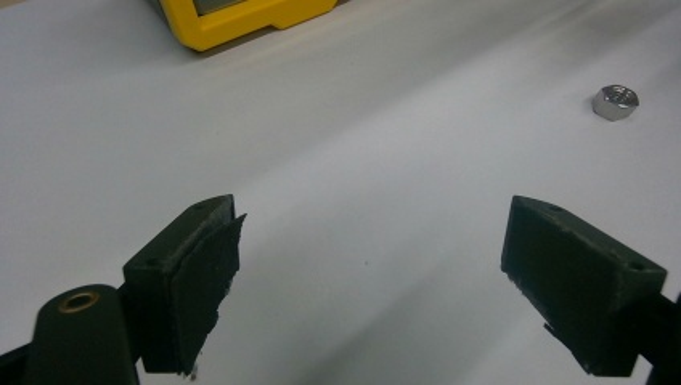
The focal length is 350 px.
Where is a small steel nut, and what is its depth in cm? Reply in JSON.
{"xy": [615, 100], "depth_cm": 22.6}
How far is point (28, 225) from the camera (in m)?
0.188
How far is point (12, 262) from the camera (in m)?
0.177
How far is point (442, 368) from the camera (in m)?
0.151
